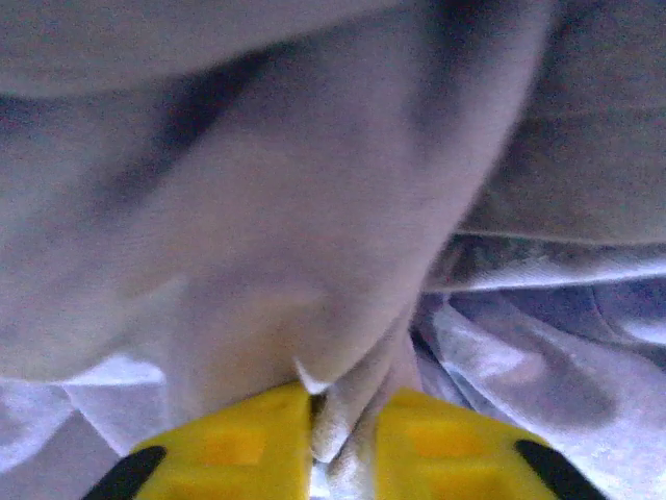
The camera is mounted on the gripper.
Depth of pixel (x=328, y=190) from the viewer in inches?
3.1

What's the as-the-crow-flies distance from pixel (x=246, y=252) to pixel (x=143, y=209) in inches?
0.9

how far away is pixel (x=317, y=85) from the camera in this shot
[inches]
3.1

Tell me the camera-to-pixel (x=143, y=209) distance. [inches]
3.3

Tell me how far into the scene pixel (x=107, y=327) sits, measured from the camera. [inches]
3.5

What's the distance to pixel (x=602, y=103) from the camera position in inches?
3.3

